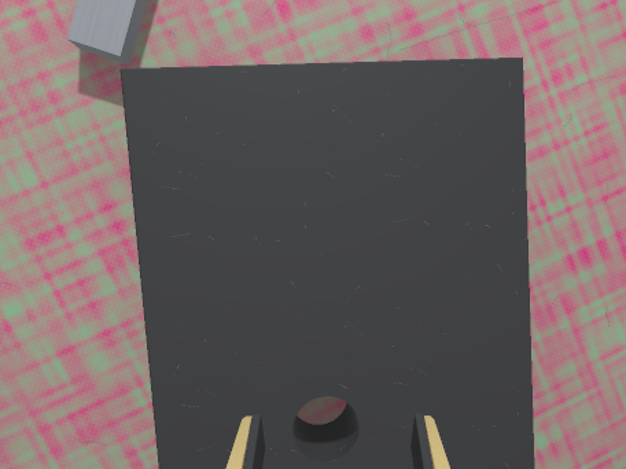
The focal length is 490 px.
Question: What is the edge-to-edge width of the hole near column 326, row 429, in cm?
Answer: 2

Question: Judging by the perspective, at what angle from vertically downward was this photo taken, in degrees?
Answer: 5

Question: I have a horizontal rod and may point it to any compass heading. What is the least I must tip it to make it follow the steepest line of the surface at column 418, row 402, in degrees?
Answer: 0

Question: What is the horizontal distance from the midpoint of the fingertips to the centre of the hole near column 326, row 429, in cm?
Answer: 1

